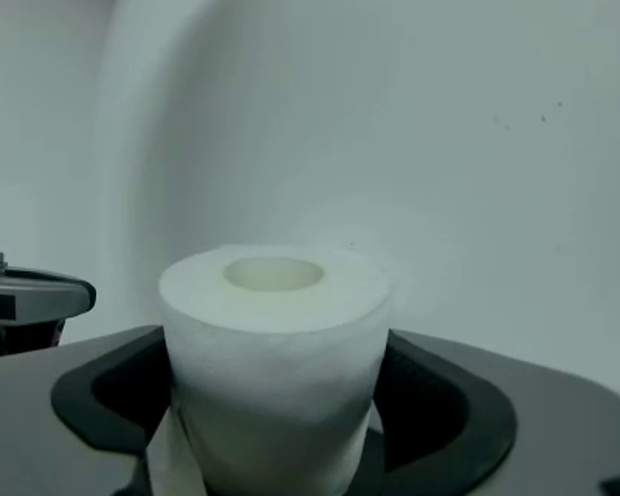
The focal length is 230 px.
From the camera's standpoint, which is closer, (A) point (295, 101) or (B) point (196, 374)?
(B) point (196, 374)

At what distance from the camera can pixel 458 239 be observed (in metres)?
0.098

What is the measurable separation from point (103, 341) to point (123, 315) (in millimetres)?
512

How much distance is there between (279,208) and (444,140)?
3.95 inches

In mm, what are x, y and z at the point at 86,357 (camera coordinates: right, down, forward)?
(-61, 34, 47)

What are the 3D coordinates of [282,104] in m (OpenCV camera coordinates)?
(-0.015, -0.093, 0.134)

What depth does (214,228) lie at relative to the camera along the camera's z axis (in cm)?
19.2

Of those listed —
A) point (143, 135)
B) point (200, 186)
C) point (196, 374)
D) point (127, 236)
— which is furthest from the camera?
point (127, 236)

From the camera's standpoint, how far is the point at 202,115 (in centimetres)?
18.3

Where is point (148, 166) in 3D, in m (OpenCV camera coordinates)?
(-0.228, -0.111, 0.269)

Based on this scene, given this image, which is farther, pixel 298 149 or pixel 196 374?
pixel 298 149

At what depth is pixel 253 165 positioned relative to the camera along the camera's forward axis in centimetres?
15.6

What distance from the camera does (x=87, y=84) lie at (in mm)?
562

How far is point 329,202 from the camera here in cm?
12.9

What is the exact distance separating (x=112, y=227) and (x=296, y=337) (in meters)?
0.552

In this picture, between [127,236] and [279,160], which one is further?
[127,236]

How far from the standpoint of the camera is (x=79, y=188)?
653 millimetres

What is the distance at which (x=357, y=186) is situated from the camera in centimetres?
11.9

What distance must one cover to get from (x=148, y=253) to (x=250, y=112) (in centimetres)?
26.5

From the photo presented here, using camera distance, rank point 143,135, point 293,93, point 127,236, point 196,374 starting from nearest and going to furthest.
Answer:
point 196,374 < point 293,93 < point 143,135 < point 127,236

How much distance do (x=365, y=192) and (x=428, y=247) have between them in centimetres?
4.0

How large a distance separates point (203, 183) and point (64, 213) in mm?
969

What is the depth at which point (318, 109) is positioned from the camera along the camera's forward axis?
12.2 centimetres
